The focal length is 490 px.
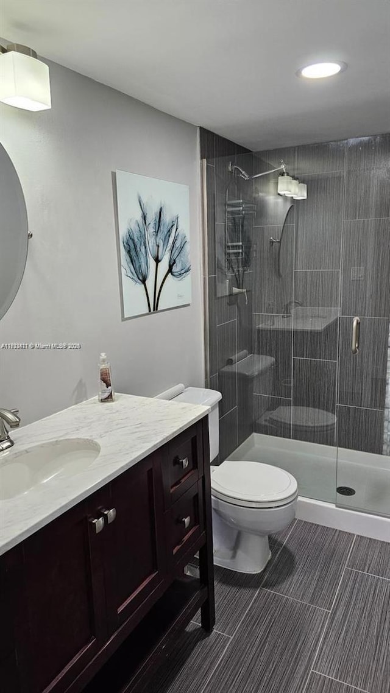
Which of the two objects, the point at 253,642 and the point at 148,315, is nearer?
the point at 253,642

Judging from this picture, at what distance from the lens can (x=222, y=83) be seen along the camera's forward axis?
2.02 meters

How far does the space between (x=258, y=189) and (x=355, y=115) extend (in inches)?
32.4

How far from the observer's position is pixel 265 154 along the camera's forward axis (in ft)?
10.7

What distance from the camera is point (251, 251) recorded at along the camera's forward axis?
337cm

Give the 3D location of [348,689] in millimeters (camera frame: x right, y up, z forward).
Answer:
(557, -1246, 1771)

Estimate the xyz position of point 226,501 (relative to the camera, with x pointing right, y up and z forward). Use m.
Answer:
(0.15, -0.74, 2.33)

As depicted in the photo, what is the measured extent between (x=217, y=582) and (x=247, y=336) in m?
1.66

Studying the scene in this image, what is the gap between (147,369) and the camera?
96.9 inches

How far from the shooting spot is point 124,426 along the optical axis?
1725 millimetres

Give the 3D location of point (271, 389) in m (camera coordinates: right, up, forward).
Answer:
(0.56, -0.31, 3.55)

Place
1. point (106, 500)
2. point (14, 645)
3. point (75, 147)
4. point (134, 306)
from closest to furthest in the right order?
point (14, 645) < point (106, 500) < point (75, 147) < point (134, 306)

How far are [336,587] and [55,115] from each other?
238cm

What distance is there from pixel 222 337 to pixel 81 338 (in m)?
1.34

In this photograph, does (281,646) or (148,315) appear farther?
(148,315)

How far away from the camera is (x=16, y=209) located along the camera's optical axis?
167cm

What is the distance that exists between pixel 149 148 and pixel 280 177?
120 cm

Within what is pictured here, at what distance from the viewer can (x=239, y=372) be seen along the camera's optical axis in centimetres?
342

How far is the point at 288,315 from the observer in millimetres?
3404

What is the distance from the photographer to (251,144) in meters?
3.15

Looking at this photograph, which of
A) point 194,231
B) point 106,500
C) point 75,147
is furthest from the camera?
point 194,231

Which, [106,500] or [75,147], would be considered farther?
[75,147]

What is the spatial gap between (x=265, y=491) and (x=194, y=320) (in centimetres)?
106
